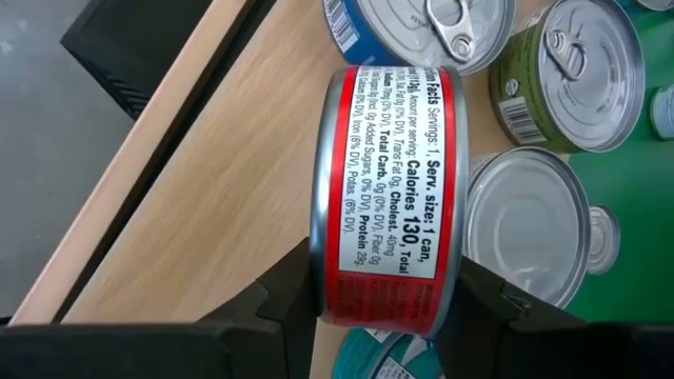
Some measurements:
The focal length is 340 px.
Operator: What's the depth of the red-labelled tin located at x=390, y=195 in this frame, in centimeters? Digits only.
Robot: 7.2
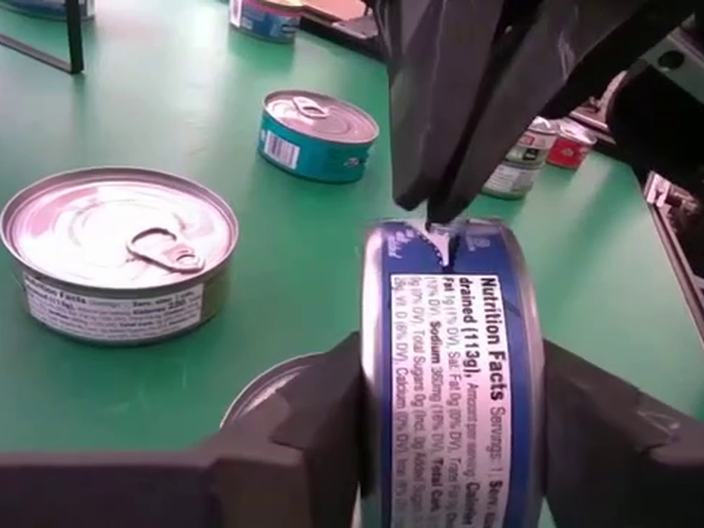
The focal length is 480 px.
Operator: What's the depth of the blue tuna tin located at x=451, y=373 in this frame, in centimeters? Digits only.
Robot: 8.1
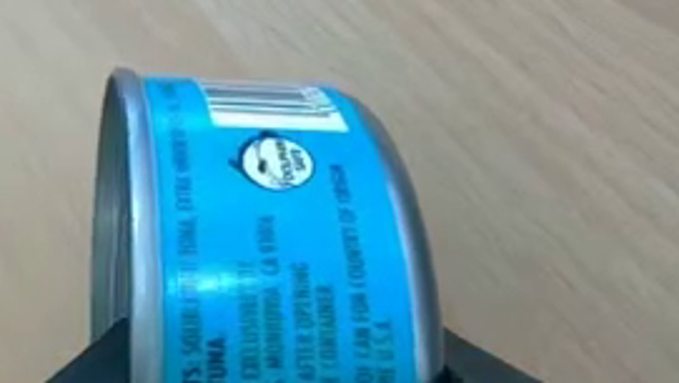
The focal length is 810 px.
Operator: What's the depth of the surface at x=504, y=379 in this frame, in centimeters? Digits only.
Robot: 8.9
